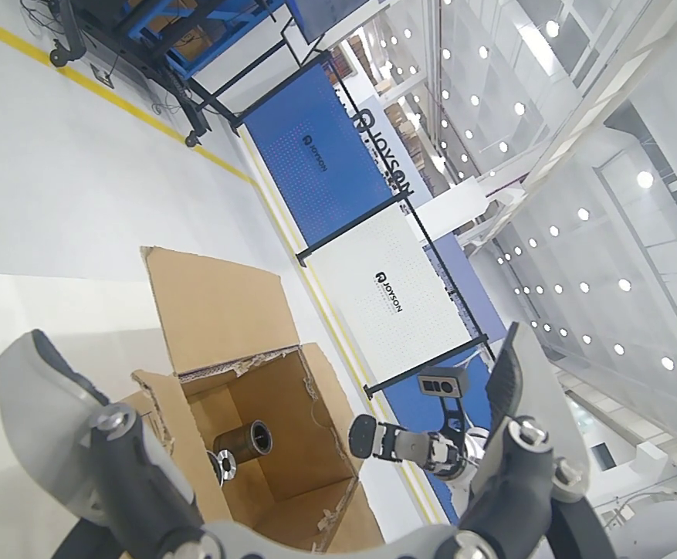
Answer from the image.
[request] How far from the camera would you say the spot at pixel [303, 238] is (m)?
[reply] 3.52
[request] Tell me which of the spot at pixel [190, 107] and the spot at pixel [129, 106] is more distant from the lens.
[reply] spot at pixel [190, 107]
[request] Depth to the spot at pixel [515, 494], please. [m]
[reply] 0.07
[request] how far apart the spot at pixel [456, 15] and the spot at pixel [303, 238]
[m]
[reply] 4.62
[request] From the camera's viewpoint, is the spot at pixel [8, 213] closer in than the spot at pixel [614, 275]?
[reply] Yes
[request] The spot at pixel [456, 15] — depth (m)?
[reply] 5.66
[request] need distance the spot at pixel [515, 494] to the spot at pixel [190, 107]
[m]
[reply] 2.93
